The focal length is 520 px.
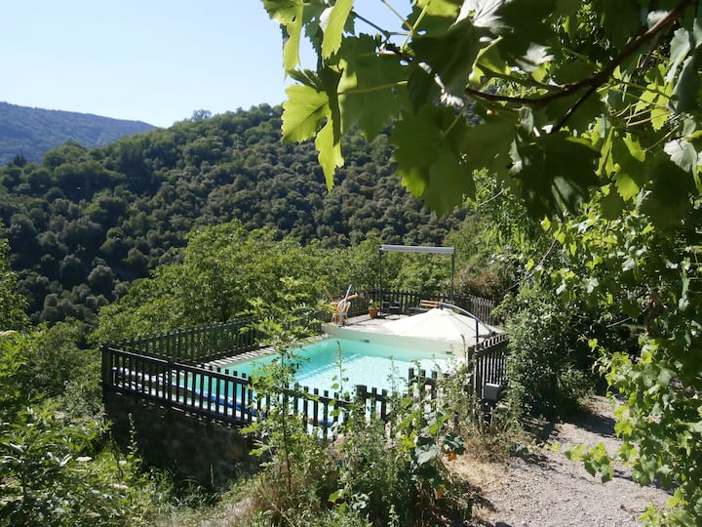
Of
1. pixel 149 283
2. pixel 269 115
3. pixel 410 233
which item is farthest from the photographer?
pixel 269 115

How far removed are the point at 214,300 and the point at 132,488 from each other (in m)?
8.87

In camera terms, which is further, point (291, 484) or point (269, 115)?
point (269, 115)

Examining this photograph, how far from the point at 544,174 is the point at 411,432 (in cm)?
383

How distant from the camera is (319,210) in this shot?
119ft

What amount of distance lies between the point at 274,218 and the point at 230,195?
5.83 metres

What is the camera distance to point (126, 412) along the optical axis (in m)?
8.52

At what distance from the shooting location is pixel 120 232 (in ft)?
115

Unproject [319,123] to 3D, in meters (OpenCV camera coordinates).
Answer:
(-0.04, -0.17, 0.63)

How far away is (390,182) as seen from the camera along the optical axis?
36656mm

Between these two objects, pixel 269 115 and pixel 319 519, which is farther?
pixel 269 115

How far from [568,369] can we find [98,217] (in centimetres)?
3616

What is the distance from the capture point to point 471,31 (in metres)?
0.43

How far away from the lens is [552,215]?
490 mm

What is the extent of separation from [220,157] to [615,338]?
4282 centimetres

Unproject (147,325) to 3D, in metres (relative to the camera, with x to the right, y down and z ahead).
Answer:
(-5.16, 1.57, 13.33)

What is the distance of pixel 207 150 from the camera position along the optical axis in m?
46.7

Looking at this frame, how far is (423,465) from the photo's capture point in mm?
3848

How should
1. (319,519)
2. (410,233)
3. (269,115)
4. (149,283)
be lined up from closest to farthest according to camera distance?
(319,519) → (149,283) → (410,233) → (269,115)

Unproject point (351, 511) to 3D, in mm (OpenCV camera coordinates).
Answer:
(3, 1608, 3402)

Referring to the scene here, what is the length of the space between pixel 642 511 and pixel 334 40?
4573 millimetres

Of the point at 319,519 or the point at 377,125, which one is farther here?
the point at 319,519

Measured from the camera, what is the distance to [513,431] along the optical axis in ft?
17.7
